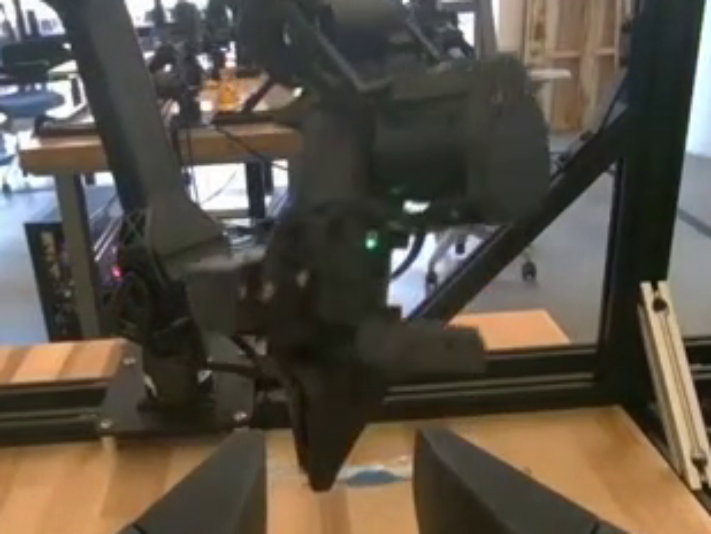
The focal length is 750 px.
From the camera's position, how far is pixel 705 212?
11.375 feet

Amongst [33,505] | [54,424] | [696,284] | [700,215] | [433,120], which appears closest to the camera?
[433,120]

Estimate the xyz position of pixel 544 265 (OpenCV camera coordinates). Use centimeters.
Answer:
(70.8, 0.1, 293.2)

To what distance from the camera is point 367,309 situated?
1.255ft

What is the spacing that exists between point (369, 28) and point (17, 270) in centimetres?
310.8

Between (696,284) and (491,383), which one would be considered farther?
(696,284)

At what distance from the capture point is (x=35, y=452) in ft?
1.869

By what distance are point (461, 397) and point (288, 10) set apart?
0.342m

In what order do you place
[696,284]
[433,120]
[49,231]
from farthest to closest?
[696,284] → [49,231] → [433,120]

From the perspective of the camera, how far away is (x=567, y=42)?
14.481ft

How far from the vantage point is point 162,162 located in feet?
1.777

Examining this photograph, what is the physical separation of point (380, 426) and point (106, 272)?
1583 millimetres

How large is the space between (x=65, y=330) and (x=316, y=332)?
216.6 cm

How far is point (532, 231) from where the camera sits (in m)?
0.555

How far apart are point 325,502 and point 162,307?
184mm

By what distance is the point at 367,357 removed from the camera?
363 mm

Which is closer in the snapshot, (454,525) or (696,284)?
(454,525)

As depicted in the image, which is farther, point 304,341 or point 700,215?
point 700,215

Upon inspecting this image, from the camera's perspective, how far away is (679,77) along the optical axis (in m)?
0.524

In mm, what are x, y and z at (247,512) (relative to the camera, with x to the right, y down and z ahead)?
(-12, 26, 77)

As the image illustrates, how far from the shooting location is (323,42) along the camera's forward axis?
14.89 inches

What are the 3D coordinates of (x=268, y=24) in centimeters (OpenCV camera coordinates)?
(-4.7, -12.7, 39.7)

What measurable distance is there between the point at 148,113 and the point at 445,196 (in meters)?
0.266
